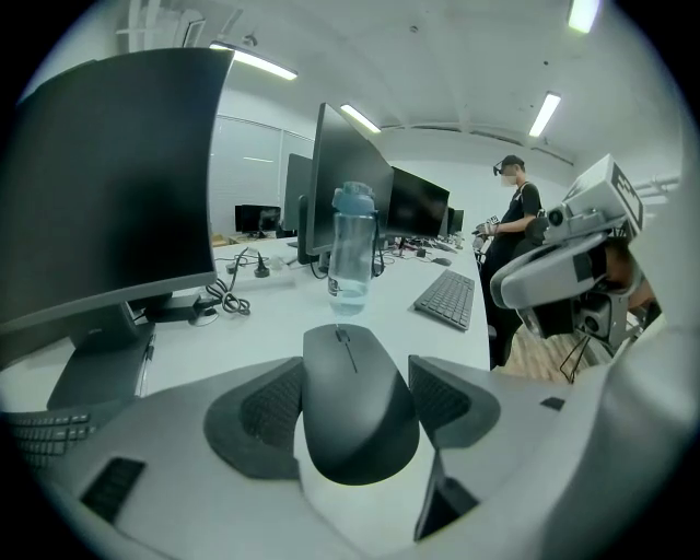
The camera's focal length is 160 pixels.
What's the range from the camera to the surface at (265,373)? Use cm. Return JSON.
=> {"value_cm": 6.1}
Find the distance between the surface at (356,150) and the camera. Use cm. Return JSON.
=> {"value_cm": 36.4}
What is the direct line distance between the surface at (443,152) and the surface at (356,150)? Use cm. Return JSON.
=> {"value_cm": 405.8}
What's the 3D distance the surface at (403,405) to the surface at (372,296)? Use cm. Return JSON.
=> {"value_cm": 36.2}
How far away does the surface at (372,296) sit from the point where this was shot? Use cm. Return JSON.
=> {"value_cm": 43.2}
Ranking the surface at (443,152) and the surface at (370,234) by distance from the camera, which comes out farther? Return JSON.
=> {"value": "surface at (443,152)"}
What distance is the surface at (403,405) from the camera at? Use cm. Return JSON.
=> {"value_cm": 7.1}
